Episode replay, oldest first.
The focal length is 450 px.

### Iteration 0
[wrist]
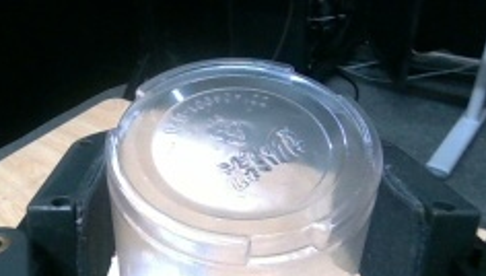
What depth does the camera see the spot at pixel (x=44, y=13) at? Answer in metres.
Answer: 1.16 m
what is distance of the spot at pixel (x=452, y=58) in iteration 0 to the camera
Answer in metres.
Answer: 2.07 m
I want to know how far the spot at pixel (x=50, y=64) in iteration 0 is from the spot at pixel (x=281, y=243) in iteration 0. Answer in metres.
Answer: 1.29 m

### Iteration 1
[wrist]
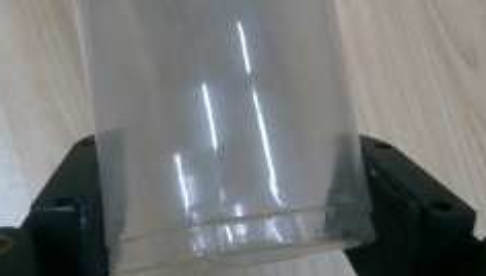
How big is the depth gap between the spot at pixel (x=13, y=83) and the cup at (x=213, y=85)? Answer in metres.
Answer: 0.10 m
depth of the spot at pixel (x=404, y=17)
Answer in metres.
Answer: 0.24 m
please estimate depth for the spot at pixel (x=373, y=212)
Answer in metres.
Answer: 0.09 m

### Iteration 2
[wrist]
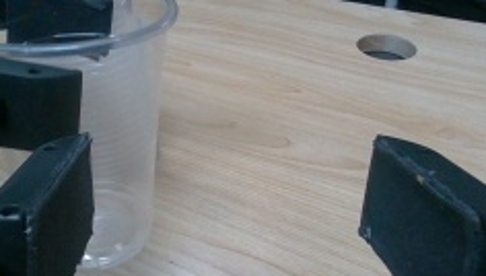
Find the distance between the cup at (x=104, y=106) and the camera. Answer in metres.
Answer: 0.15 m
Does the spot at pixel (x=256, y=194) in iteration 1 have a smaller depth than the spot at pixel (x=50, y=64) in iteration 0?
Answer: yes
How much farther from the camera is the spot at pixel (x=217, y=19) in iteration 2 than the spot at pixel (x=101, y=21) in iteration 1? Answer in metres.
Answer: 0.38 m
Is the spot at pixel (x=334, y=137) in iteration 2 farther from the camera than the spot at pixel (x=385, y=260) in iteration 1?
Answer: yes
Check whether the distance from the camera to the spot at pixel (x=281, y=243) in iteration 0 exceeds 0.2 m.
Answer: no
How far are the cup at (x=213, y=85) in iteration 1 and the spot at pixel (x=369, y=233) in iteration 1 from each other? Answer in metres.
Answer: 0.04 m
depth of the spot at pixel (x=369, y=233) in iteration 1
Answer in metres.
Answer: 0.09 m
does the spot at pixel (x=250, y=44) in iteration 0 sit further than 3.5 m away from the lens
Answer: no
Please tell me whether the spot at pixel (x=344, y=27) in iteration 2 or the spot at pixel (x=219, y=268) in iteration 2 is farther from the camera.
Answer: the spot at pixel (x=344, y=27) in iteration 2
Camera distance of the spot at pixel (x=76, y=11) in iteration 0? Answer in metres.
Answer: 1.26 m
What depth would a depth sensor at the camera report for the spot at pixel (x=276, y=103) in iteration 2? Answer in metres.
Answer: 0.34 m
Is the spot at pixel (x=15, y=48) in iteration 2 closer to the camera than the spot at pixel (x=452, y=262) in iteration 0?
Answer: no
